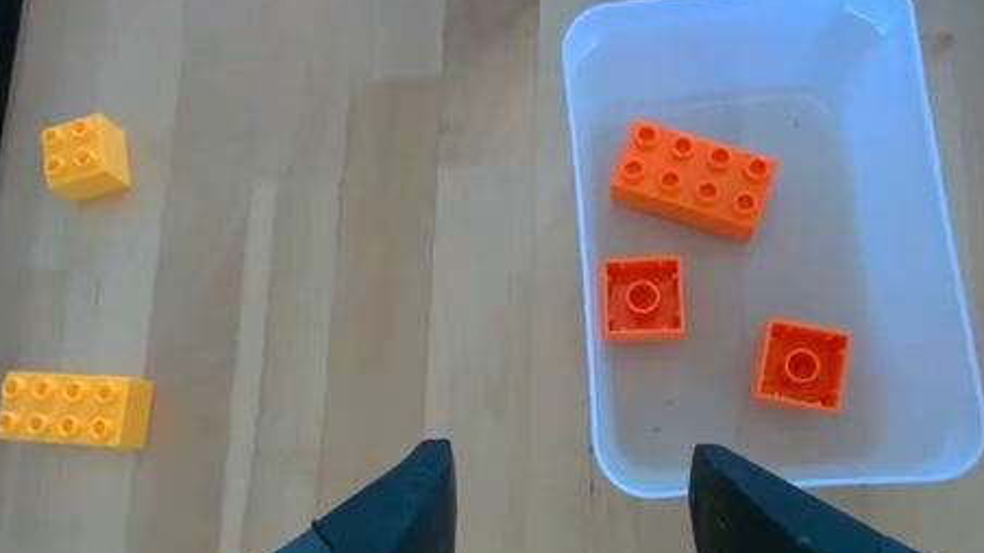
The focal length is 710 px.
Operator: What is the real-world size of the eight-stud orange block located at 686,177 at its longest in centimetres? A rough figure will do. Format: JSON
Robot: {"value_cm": 7}
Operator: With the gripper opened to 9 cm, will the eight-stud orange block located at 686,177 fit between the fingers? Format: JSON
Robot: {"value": true}
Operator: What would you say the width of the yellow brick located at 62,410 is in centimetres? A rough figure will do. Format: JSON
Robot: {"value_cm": 3}
